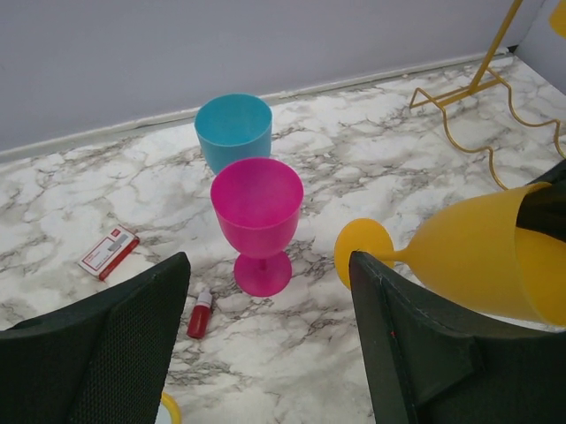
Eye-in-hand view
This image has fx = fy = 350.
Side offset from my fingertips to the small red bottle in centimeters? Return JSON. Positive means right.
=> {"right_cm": -9.1}
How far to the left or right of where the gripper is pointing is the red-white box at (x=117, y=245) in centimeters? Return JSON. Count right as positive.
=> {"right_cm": -21.0}
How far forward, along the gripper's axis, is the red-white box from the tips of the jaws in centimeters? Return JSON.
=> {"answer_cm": 17.9}
